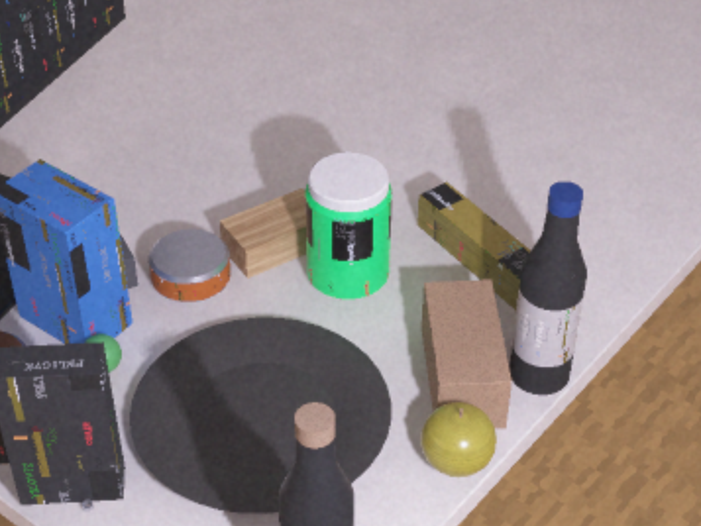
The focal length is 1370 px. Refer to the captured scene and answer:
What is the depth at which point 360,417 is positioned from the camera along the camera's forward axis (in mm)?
1298

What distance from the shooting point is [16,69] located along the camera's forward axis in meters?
1.438

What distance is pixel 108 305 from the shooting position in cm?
135.6

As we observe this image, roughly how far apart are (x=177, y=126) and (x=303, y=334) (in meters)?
0.400

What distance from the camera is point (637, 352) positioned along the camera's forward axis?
7.913ft

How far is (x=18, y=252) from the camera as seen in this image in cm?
133.3

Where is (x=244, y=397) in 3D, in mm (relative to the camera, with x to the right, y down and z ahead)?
(-103, 131, 1325)

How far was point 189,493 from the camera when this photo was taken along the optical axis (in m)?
1.223

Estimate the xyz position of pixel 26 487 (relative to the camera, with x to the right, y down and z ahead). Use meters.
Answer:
(-0.290, 0.201, 1.213)

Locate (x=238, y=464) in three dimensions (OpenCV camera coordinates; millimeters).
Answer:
(-104, 187, 1263)

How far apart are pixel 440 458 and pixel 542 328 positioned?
159mm

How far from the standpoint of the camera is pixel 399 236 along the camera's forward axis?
150.8 cm

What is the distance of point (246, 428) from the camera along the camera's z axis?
129.5 centimetres

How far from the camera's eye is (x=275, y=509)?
3.971 ft
